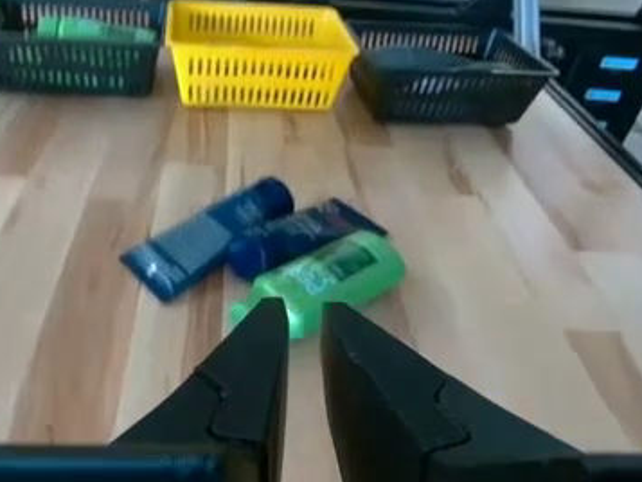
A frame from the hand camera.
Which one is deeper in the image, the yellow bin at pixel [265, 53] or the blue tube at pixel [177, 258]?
Between the blue tube at pixel [177, 258] and the yellow bin at pixel [265, 53], the greater distance from the camera belongs to the yellow bin.

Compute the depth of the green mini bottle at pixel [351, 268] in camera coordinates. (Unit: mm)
The green mini bottle at pixel [351, 268] sits 303 millimeters from the camera.

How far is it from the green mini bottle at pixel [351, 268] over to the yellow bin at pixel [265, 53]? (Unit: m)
Straight-line distance, the green mini bottle at pixel [351, 268] to the yellow bin at pixel [265, 53]: 0.224 meters.

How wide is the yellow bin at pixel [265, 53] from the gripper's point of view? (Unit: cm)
The estimated width of the yellow bin at pixel [265, 53] is 14.3 centimeters.

